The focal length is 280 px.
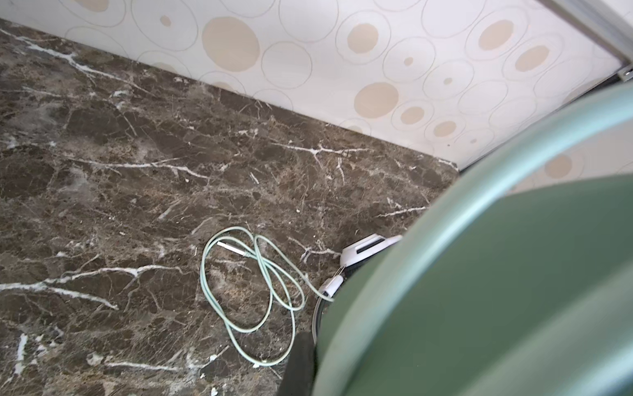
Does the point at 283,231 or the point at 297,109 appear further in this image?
the point at 297,109

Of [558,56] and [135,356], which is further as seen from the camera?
[558,56]

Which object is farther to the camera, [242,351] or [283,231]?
[283,231]

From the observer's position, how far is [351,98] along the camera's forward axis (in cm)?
64.0

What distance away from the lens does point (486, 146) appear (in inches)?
31.54

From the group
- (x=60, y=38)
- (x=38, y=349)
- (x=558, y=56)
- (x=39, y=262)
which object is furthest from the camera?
(x=558, y=56)

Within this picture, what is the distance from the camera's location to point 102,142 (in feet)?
1.458

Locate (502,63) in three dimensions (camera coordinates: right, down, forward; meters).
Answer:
(0.385, -0.261, 0.566)

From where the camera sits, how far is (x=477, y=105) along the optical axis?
668mm

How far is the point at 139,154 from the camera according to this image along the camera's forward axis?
18.18 inches

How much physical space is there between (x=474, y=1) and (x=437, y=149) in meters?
0.398

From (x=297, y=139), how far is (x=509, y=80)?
48.6 cm

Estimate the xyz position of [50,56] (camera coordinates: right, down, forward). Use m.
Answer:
(-0.449, -0.223, 0.462)

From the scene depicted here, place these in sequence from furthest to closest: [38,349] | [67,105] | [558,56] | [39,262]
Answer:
[558,56], [67,105], [39,262], [38,349]

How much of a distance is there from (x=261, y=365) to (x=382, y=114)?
0.563 meters

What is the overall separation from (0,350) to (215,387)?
0.241m

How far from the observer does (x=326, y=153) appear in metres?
0.644

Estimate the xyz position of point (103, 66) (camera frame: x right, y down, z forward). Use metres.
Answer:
(-0.383, -0.221, 0.493)

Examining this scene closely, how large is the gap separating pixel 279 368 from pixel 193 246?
0.722ft

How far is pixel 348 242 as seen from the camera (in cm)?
57.3

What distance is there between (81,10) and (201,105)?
0.721 ft

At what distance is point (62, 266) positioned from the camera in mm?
363

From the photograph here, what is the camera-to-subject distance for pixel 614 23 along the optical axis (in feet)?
1.511
